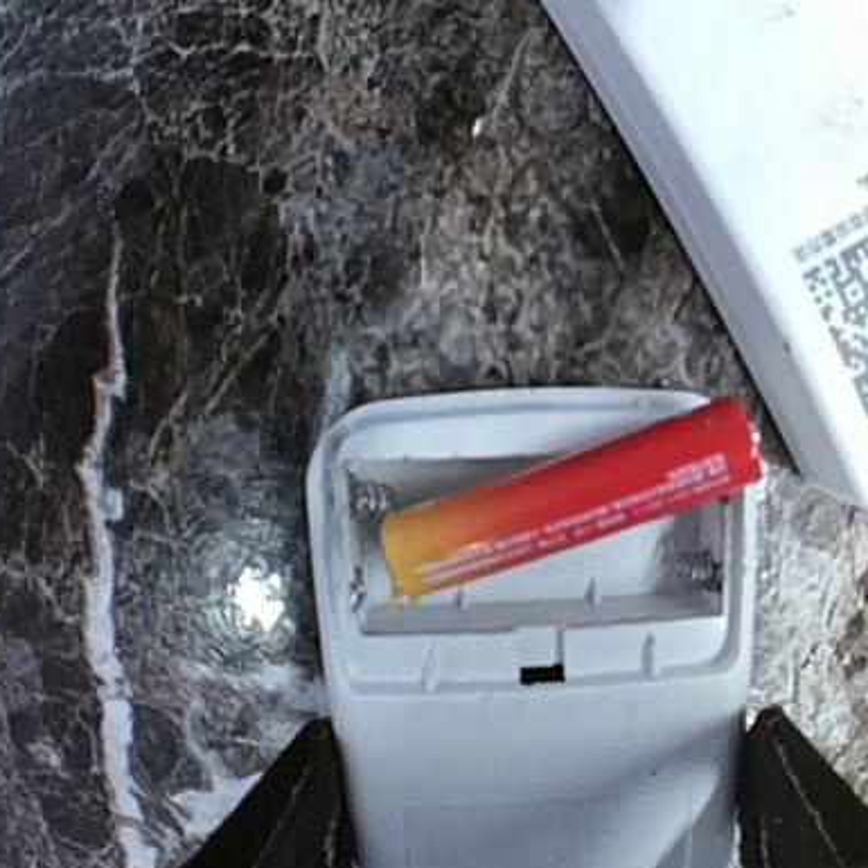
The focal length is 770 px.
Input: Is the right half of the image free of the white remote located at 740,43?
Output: no
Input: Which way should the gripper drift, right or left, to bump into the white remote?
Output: right
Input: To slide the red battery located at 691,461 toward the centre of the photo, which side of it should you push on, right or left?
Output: right
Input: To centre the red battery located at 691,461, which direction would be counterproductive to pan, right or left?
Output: left
